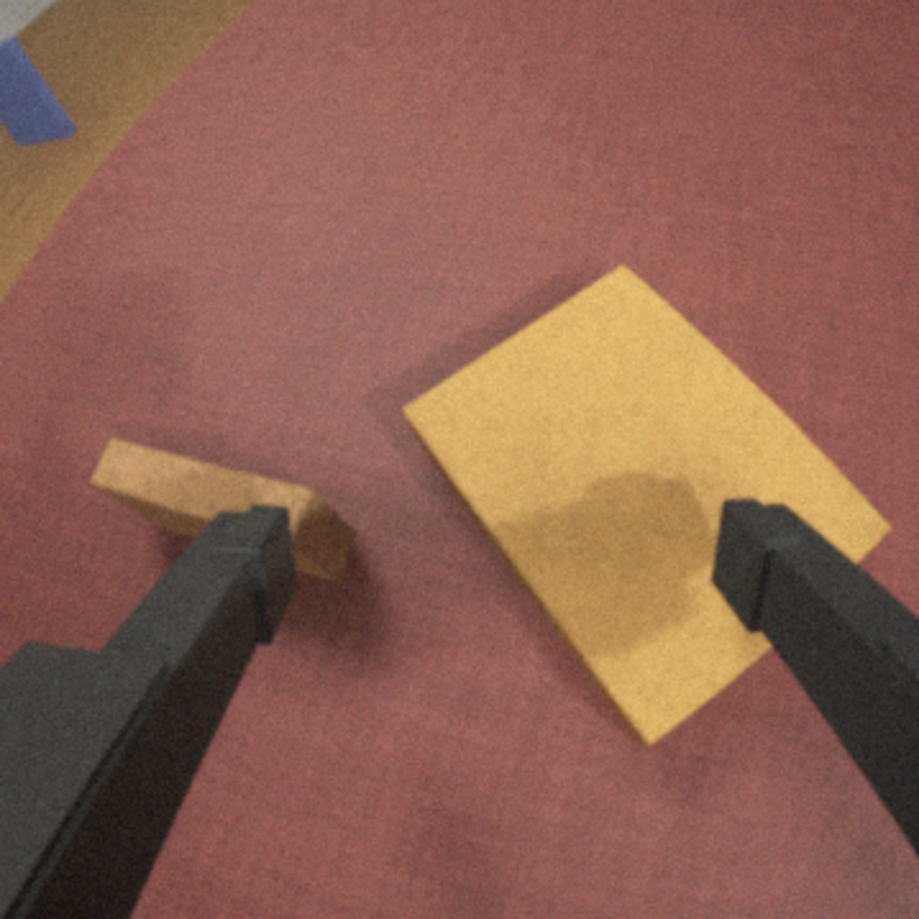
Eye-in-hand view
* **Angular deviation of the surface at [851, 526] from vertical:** 90°
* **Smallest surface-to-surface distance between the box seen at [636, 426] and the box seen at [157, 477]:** 3 cm
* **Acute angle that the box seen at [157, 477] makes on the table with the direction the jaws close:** 16°
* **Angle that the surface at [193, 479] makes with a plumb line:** 90°
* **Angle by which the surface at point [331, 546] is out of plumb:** 0°
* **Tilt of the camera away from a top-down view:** 27°
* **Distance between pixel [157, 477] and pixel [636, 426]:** 13 cm
